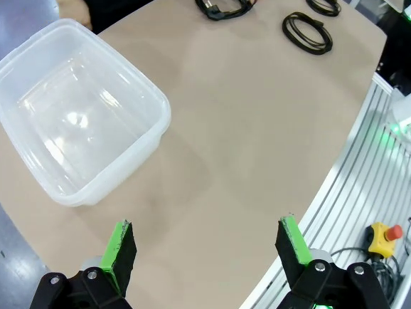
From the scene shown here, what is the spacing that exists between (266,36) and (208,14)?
0.158 m

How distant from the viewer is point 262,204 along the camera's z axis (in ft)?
1.432

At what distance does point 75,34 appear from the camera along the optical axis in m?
0.408

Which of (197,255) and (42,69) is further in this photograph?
(42,69)

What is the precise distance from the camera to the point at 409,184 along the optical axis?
0.674 m

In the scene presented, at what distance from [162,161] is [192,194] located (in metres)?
0.077

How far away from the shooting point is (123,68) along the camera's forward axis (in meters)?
0.376

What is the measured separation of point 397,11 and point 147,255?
1.425 m

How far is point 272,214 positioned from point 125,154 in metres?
0.268

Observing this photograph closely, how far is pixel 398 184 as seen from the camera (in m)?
0.667

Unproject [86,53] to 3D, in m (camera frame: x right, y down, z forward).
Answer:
(-0.230, -0.196, 0.438)

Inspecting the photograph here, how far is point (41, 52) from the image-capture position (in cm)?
40.6

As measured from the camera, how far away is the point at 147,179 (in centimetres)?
42.6

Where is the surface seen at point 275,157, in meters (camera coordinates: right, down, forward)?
(0.132, 0.006, 0.474)

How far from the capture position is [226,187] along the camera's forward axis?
1.441ft

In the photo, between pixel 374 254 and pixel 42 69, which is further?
pixel 374 254

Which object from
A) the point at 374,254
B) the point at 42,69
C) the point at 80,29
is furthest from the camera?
the point at 374,254

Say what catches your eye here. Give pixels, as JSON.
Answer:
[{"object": "clear tub", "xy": [22, 65]}]
